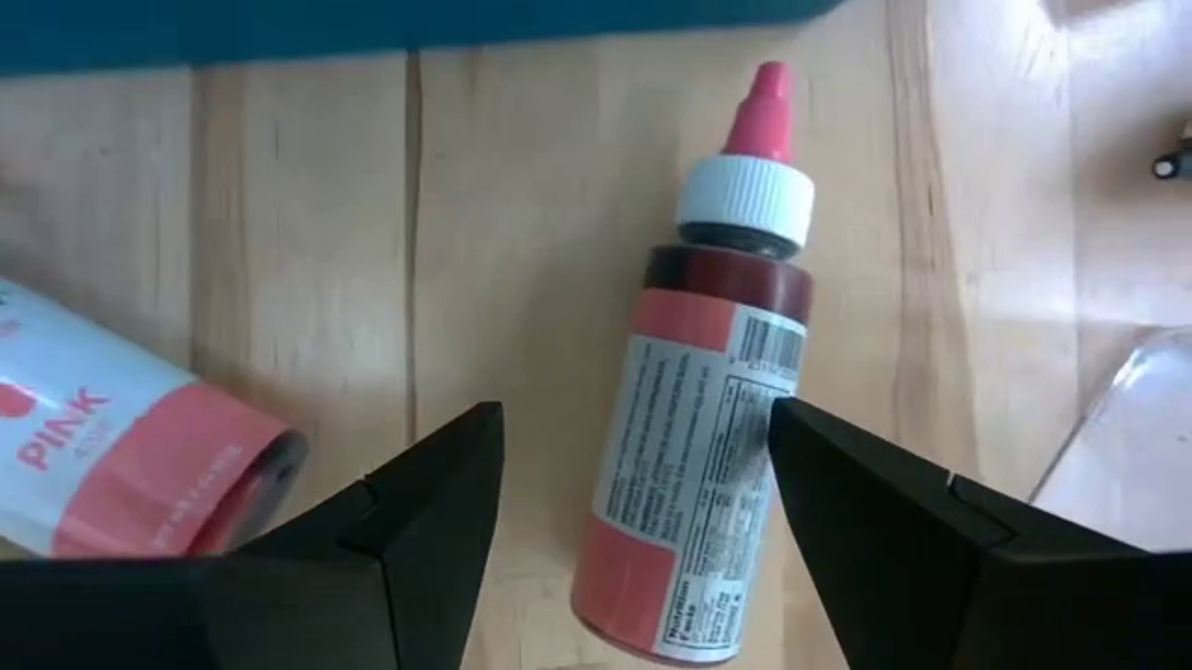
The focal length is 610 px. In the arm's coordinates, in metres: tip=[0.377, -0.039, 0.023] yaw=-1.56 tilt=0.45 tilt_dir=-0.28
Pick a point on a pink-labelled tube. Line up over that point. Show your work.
Pink-labelled tube: pixel (112, 464)
Spot straight below the gripper: (651, 434)
Gap right in the picture ≈ -0.085 m
Gap up in the picture ≈ -0.003 m
Picture right, in the arm's axes = (cos(yaw), sin(yaw)) = (cos(-1.56), sin(-1.56)) = (0.011, -1.000)
Picture up, in the arm's axes = (-sin(yaw), cos(yaw)) = (1.000, 0.011)
Move = gap right × picture right + gap up × picture up = -0.085 × (0.011, -1.000) + (-0.003) × (1.000, 0.011) = (-0.004, 0.085) m
New position = tip + move = (0.377, -0.039) + (-0.004, 0.085) = (0.373, 0.046) m
Distance to move = √((-0.004)² + 0.085²) = 0.085 m
Already lined up (within 0.02 m)? 0.085 ≥ 0.02, so no
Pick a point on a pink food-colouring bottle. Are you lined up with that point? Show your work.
Pink food-colouring bottle: pixel (699, 494)
Spot straight below the gripper: (651, 434)
Gap right in the picture ≈ 0.008 m
Gap up in the picture ≈ -0.010 m
Picture right, in the arm's axes = (cos(yaw), sin(yaw)) = (cos(-1.56), sin(-1.56)) = (0.011, -1.000)
Picture up, in the arm's axes = (-sin(yaw), cos(yaw)) = (1.000, 0.011)
Move = gap right × picture right + gap up × picture up = 0.008 × (0.011, -1.000) + (-0.010) × (1.000, 0.011) = (-0.010, -0.008) m
New position = tip + move = (0.377, -0.039) + (-0.010, -0.008) = (0.367, -0.047) m
Distance to move = √((-0.010)² + (-0.008)²) = 0.013 m
Lined up (within 0.02 m)? 0.013 < 0.02, so yes
